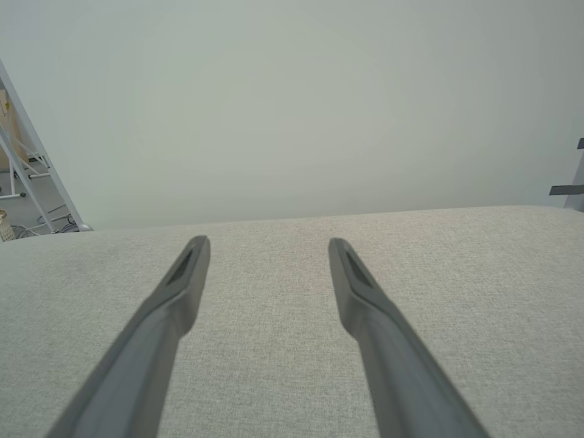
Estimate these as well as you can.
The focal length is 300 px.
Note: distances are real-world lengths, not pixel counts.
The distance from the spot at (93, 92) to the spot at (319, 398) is 0.720 m.
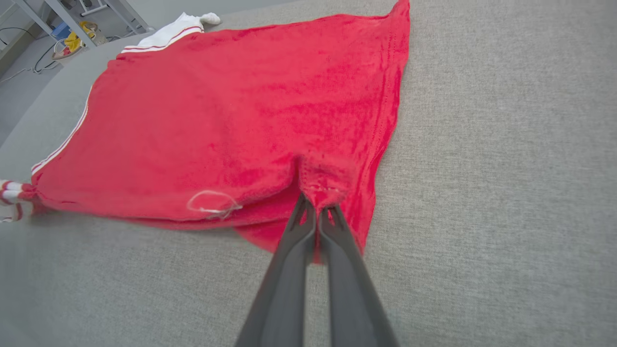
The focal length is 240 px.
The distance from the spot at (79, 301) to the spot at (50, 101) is 0.412 m.
